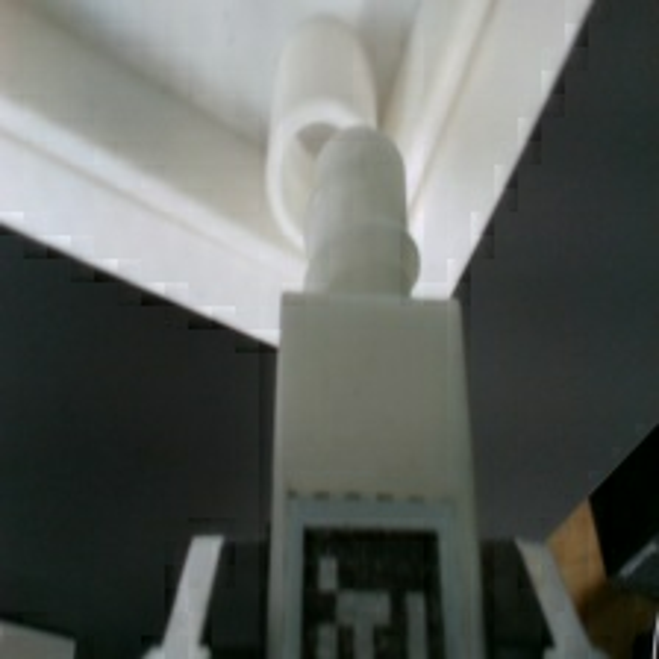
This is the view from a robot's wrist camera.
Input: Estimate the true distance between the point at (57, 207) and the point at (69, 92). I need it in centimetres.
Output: Straight-line distance, the point at (57, 207) to the point at (69, 92): 2.0 centimetres.
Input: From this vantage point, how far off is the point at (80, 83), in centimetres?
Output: Measured from the camera, the point at (80, 83) is 14.4 centimetres away.
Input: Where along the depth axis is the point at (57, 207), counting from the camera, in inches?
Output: The camera sees the point at (57, 207) at a depth of 5.5 inches.
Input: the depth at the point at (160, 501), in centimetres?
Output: The distance from the camera to the point at (160, 501) is 24.8 centimetres.
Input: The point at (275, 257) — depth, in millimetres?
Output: The point at (275, 257) is at a depth of 152 millimetres.
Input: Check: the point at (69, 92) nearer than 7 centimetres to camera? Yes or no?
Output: No.
